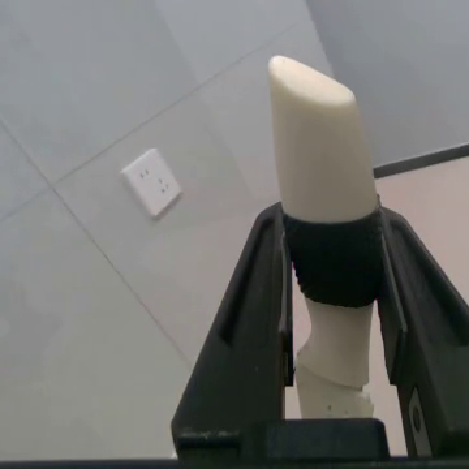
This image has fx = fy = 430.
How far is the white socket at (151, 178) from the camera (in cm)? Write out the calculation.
Actual size ~ 8.9 cm
Edges: (137, 158), (170, 206)
Size in the image = sqrt((170 - 137)**2 + (206 - 158)**2) = 58 px
Depth = focal length * actual size / size in the image = 430 * 8.9 / 58 = 66.0 cm
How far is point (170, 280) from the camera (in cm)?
66.1
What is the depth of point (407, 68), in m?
2.059
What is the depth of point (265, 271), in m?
0.095
